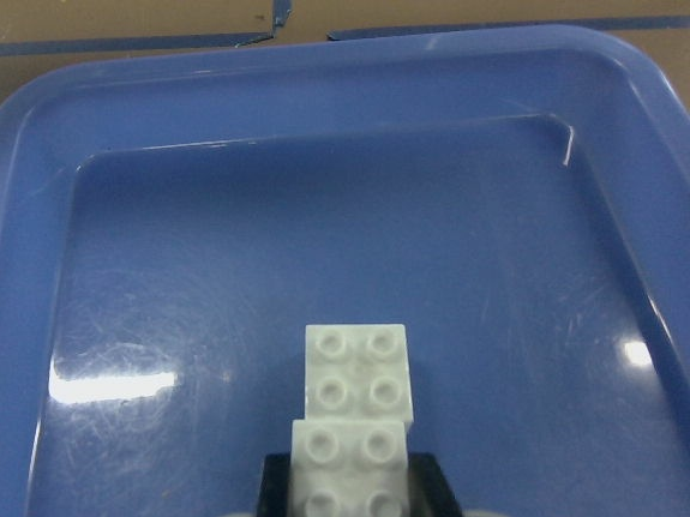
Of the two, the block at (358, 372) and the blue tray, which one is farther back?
blue tray
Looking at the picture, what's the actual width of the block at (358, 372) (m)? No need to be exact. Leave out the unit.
0.03
